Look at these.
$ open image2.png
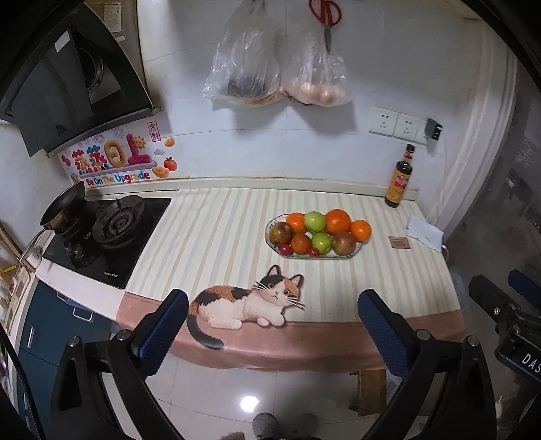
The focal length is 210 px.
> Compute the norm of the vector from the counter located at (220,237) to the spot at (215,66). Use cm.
46.9 cm
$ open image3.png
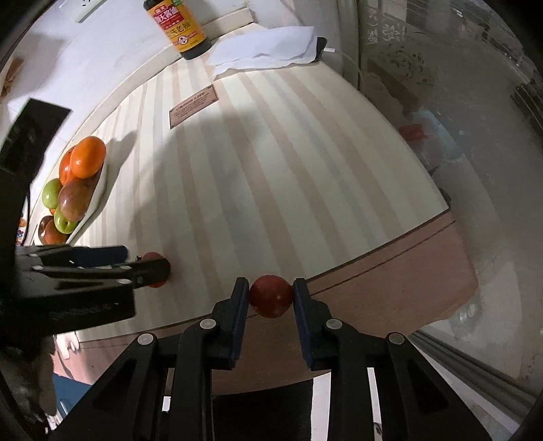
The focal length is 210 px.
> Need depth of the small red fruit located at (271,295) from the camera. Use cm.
10.7 cm
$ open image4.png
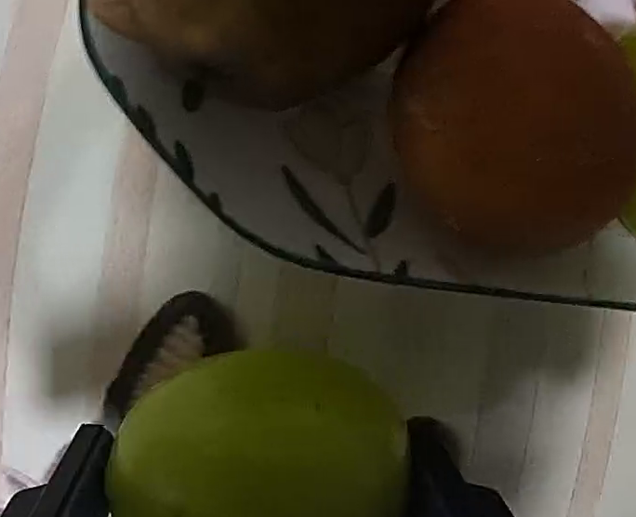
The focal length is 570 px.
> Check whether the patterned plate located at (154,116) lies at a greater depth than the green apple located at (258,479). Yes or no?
yes
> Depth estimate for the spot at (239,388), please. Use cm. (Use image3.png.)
13.7 cm
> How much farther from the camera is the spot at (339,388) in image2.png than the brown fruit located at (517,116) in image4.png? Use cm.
76.4 cm
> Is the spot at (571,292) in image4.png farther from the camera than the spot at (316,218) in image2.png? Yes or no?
no
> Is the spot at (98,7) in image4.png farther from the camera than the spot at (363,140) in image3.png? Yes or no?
no
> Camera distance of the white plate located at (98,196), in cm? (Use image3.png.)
22.8 cm
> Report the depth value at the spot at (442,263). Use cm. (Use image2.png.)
50.5 cm
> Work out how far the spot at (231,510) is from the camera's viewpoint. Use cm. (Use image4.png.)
8.8 cm
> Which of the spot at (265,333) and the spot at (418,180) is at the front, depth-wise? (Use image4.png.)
the spot at (418,180)
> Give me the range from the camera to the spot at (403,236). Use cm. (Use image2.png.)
58.6 cm
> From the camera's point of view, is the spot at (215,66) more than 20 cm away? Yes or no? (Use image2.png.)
yes
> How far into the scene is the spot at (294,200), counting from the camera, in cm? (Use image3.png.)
16.0 cm
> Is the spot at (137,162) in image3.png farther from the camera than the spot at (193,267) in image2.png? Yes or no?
no
